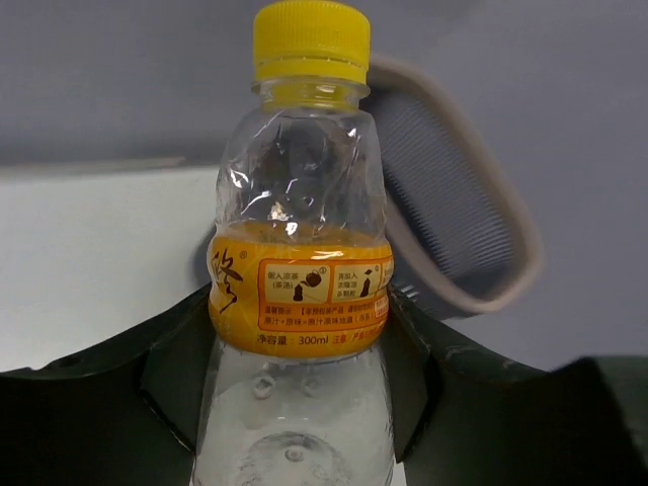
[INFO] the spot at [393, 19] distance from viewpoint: 54.8 cm.
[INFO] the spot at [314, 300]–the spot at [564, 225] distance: 62.8 cm.
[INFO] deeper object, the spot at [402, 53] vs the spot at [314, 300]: The spot at [402, 53].
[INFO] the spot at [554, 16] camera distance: 55.0 cm.
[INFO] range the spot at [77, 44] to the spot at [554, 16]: 59.8 cm.
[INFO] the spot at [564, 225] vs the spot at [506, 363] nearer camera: The spot at [506, 363].
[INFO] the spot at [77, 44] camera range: 34.5 cm.
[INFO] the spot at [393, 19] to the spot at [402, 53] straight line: 9.9 cm.
